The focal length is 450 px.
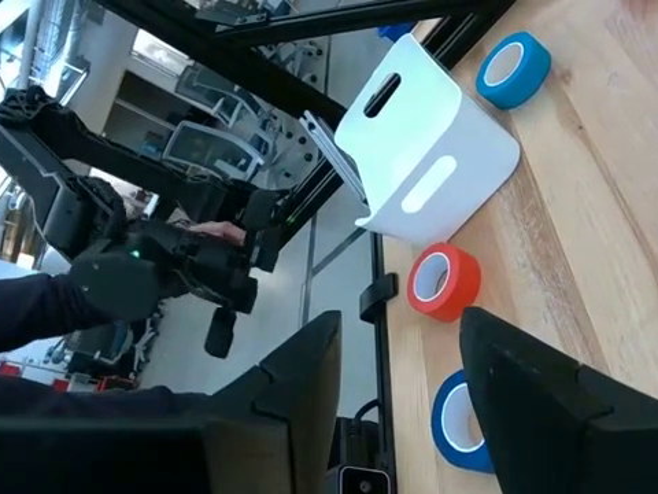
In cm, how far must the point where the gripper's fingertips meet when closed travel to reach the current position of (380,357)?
32.2

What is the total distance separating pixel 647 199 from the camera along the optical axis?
0.250 meters

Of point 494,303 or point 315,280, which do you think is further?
point 315,280

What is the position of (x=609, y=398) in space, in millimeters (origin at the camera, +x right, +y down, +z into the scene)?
(39, 21, 59)

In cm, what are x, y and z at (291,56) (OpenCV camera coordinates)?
(-35.2, -181.9, 427.2)

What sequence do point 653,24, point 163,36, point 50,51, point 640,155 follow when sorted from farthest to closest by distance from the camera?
point 50,51 → point 163,36 → point 653,24 → point 640,155

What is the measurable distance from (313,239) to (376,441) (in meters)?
2.541

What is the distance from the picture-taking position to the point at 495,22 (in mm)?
461

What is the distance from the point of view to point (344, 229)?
8.374ft

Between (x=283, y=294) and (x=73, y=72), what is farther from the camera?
(x=73, y=72)

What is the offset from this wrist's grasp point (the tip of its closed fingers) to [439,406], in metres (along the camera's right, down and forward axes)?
(0.058, 0.090, 0.188)

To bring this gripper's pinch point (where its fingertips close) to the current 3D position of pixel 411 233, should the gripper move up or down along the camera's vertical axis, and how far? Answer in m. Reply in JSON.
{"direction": "up", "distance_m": 0.030}

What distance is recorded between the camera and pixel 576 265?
275mm

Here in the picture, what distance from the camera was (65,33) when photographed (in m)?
4.228

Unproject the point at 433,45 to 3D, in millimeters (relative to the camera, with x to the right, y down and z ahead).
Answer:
(125, -239, 518)

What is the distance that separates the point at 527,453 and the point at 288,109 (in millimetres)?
528

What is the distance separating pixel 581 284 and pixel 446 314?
0.107 meters

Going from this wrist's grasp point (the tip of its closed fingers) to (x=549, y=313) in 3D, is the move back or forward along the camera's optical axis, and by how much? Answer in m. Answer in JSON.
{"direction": "forward", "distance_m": 0.171}

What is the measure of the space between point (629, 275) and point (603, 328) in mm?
34

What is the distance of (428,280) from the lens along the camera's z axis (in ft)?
1.193

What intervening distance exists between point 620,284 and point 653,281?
0.018 meters

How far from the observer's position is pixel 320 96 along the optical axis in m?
0.548

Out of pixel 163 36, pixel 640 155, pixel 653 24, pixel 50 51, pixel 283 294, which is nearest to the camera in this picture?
pixel 640 155

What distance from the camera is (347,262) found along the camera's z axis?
2.369 meters

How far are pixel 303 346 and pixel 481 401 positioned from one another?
39mm

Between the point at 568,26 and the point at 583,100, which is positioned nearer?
the point at 583,100

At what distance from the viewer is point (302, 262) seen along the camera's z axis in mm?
2893
